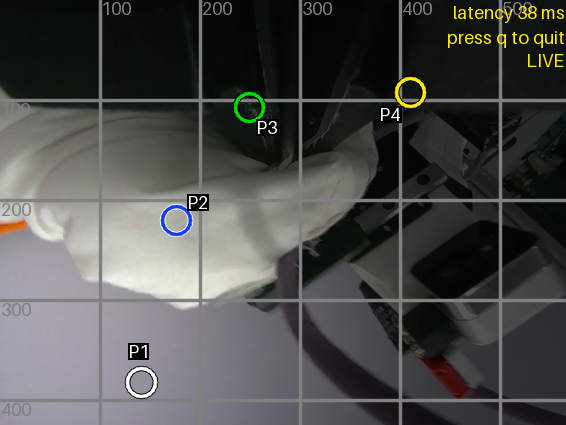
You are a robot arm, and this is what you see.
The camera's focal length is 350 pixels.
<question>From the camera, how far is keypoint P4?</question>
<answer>3.2 cm.</answer>
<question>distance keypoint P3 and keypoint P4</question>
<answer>4.8 cm.</answer>
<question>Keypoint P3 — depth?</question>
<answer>7.4 cm.</answer>
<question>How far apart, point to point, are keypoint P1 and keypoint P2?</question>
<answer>57.3 cm.</answer>
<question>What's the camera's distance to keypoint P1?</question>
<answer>57.0 cm.</answer>
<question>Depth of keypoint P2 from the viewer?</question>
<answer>11.2 cm.</answer>
